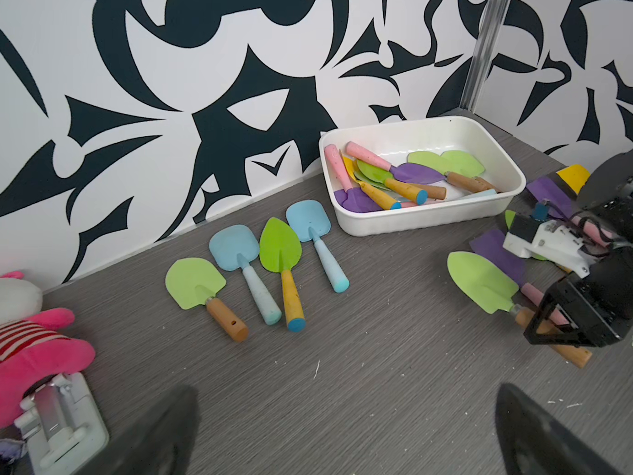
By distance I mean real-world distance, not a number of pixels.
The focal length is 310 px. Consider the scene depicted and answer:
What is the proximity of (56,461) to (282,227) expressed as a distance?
378mm

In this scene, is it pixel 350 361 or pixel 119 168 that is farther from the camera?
pixel 119 168

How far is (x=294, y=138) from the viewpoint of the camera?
62.8 centimetres

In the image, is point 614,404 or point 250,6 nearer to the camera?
point 614,404

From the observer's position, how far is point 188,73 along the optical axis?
46.5 centimetres

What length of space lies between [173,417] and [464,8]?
87.5 cm

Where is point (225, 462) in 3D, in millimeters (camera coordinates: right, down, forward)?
(-100, 236, 358)

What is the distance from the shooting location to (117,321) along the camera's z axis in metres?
0.477

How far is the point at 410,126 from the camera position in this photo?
0.649m

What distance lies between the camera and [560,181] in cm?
59.8

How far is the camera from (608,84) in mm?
571

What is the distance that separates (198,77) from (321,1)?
234 mm

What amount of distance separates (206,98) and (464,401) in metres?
0.551

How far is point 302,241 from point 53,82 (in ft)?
1.245

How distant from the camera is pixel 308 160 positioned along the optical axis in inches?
26.75

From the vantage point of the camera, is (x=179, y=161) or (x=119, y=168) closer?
(x=119, y=168)

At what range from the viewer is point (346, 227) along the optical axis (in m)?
0.523

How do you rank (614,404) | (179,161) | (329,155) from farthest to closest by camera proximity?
(329,155)
(179,161)
(614,404)

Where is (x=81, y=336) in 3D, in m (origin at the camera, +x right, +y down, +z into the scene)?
(-0.332, 0.131, 0.467)

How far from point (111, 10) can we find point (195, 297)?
36.0cm

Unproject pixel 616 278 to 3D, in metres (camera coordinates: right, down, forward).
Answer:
(0.288, 0.037, 0.273)

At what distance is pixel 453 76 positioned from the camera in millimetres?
779

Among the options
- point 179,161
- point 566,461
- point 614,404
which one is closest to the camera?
point 566,461
